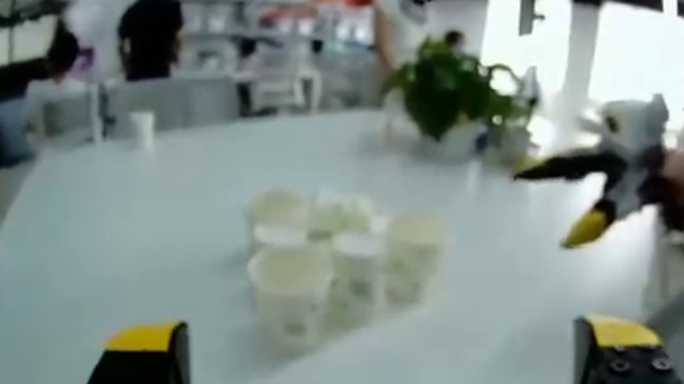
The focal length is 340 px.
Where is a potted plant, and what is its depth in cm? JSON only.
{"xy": [453, 102], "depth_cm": 79.6}
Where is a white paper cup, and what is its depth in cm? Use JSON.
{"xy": [141, 121], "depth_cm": 74.7}
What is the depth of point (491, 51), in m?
5.384
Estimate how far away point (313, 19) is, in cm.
500.2
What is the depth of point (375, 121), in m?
1.263
